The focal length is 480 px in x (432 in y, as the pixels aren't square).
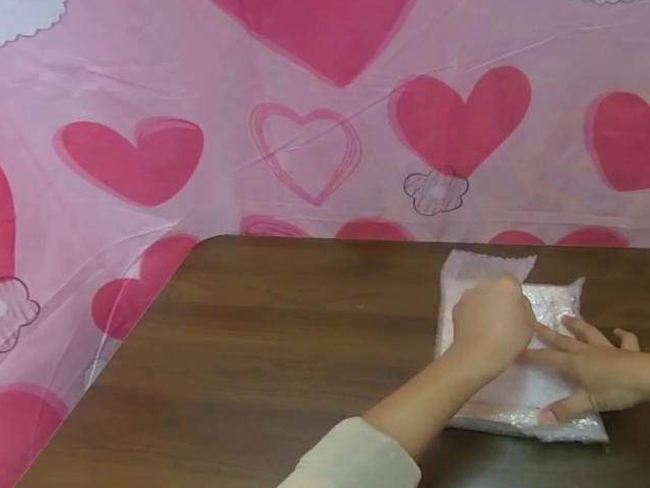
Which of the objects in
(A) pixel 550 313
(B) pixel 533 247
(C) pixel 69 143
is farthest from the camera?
(B) pixel 533 247

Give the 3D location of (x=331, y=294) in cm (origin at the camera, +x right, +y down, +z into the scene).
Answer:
(1.0, 7.4, 63.3)

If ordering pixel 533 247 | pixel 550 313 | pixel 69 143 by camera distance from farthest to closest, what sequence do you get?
pixel 533 247 → pixel 69 143 → pixel 550 313

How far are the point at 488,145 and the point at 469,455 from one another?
0.373 m

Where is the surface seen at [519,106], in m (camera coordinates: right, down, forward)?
(0.216, -0.170, 0.504)

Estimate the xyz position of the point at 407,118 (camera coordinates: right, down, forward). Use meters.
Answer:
(0.095, -0.161, 0.543)

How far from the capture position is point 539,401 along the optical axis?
423 millimetres

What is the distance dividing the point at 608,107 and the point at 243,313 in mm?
502

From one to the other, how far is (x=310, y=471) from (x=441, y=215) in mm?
418

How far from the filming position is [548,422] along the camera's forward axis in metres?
0.400

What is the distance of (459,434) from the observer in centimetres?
44.1

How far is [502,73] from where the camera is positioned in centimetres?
48.3

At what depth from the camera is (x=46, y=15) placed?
1.668ft

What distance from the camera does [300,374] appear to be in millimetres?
530

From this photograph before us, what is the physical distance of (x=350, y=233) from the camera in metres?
0.705

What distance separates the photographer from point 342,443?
0.312 m

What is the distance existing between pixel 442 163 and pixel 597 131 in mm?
178

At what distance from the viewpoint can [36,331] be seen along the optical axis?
0.578 metres

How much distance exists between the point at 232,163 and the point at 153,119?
11.3 cm

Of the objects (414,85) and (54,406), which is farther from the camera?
(54,406)

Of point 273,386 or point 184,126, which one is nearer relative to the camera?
point 273,386

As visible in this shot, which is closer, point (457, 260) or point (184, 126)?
point (457, 260)

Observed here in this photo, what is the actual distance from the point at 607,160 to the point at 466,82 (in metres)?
0.195
